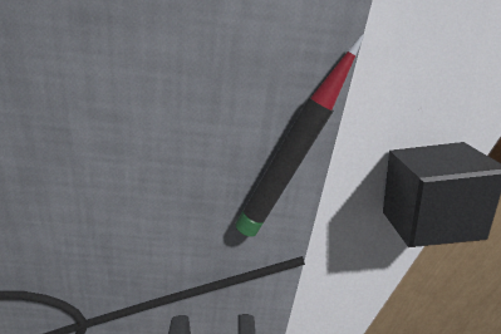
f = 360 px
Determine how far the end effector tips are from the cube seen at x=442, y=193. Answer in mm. Approx. 102 millimetres
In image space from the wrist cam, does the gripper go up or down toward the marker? Up
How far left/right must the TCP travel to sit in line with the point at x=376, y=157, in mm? Right by 74 millimetres
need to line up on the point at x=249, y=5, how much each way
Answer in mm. Right by 13 millimetres and up by 99 millimetres
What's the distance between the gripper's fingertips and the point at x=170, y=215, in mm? Approx. 70 millimetres
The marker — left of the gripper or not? No
